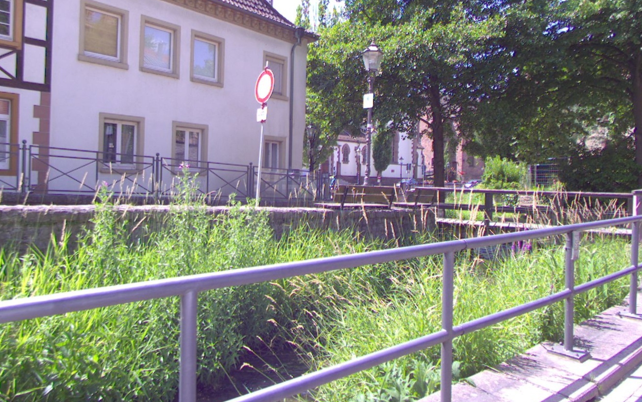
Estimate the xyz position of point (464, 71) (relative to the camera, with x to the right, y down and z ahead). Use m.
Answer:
(5.61, -4.97, 19.76)

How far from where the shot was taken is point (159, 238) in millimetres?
5717

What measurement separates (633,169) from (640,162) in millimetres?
335

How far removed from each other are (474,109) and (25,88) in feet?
61.5

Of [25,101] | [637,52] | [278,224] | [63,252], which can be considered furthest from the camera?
[637,52]

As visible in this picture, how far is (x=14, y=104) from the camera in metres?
10.7

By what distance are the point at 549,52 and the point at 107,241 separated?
17318 mm

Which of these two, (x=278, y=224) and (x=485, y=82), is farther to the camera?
(x=485, y=82)

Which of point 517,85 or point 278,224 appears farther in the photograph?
point 517,85

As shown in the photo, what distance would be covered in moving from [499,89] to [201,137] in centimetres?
1409

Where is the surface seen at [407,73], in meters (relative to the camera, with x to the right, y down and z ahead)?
(2.67, -3.86, 15.44)

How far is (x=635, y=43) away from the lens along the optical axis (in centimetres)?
1831

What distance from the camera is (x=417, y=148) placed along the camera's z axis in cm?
8216

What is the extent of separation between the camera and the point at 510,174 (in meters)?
28.9

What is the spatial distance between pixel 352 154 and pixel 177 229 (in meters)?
69.2

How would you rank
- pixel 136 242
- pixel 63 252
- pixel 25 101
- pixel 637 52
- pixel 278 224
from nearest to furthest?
pixel 63 252 < pixel 136 242 < pixel 278 224 < pixel 25 101 < pixel 637 52

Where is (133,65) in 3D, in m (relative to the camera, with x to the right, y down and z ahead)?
(-5.32, -3.68, 12.98)

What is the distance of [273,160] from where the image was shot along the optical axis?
707 inches

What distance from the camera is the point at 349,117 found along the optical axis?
69.2ft

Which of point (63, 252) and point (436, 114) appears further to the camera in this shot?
point (436, 114)

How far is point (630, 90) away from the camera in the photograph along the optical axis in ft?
76.5

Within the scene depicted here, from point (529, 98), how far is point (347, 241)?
52.4ft

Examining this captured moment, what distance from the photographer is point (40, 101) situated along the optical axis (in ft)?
36.3
